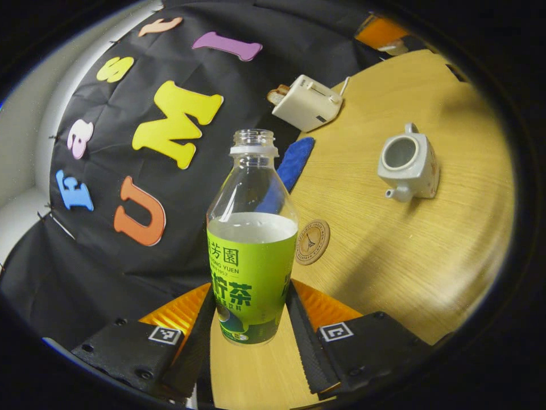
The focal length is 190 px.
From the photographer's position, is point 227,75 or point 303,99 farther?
point 227,75

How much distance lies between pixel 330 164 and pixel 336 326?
1.231ft

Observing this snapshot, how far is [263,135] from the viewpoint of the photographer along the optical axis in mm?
100

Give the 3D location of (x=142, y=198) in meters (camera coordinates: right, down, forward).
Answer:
(-0.504, -0.032, 0.575)

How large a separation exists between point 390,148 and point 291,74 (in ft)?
2.09

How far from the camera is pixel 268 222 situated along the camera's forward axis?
9.6cm

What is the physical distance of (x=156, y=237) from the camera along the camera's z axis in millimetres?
616

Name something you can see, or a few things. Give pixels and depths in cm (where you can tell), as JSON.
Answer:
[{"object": "round cork coaster", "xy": [311, 241], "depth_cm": 31.7}, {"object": "white teapot", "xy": [408, 165]}]

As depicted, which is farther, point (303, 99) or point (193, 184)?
point (193, 184)

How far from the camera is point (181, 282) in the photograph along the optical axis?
68.5 cm

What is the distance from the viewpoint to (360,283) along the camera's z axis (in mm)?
184

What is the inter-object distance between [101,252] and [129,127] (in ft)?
2.27

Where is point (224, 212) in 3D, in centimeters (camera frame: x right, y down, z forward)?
(-2.6, 0.4, 9.6)

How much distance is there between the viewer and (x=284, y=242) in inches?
3.85

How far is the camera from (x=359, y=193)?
0.883 ft

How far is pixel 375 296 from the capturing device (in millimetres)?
156

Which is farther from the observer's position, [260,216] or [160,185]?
[160,185]

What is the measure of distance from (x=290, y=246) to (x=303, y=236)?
25.7 centimetres
